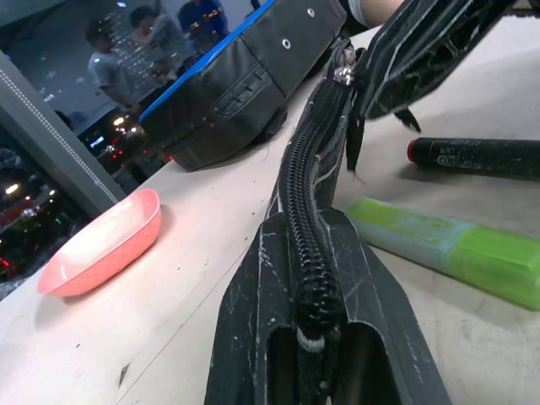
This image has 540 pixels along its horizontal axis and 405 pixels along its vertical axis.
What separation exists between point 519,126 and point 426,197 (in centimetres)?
7.5

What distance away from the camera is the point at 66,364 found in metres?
0.249

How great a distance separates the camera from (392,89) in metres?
0.122

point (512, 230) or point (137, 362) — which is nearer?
point (512, 230)

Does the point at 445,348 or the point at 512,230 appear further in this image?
the point at 512,230

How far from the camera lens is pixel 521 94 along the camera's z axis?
0.226 meters

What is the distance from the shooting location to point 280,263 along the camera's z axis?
68mm

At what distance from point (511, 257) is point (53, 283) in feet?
1.246

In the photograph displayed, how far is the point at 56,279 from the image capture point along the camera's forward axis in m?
0.340

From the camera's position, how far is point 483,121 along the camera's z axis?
22.4 cm

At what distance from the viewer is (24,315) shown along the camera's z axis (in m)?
0.379

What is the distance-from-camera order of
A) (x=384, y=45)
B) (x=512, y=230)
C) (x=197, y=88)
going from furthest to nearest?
(x=197, y=88) > (x=512, y=230) > (x=384, y=45)

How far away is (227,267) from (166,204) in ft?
0.743

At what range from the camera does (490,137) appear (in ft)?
0.681

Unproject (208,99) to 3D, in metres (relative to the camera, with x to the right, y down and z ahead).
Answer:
(-0.068, -0.115, 0.371)

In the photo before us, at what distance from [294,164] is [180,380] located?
151mm

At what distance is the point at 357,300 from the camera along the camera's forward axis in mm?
60

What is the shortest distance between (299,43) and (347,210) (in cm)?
32.8

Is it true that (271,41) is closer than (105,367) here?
No

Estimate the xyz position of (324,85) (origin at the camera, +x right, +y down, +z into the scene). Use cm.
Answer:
(2.0, -4.3, 12.3)

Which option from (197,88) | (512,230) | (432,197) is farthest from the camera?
(197,88)

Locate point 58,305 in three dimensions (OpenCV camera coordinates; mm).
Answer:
(-226, 110, 354)

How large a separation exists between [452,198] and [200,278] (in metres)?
0.179
